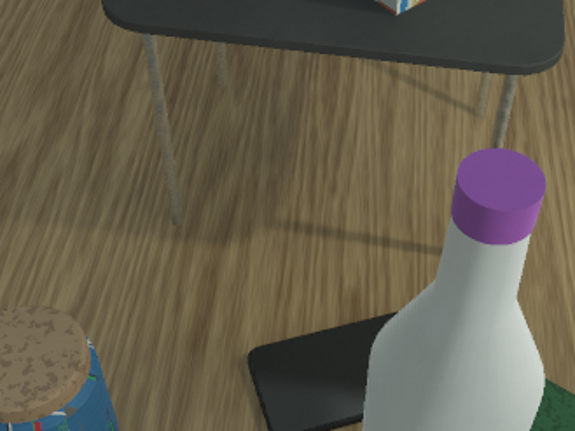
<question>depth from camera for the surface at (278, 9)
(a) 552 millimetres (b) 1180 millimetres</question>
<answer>a</answer>
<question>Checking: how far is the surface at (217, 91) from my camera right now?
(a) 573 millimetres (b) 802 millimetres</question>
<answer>b</answer>
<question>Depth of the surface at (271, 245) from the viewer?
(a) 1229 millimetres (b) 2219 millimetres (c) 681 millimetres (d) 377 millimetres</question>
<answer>c</answer>
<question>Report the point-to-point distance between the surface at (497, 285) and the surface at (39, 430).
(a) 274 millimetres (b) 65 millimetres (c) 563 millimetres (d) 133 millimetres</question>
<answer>a</answer>
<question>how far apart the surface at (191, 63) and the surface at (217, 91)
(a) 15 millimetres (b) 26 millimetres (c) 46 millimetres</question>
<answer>c</answer>
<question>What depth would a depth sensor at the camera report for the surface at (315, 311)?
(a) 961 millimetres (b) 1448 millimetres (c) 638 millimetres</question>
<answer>c</answer>
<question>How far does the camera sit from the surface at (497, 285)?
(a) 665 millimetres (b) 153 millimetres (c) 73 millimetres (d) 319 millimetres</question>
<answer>d</answer>
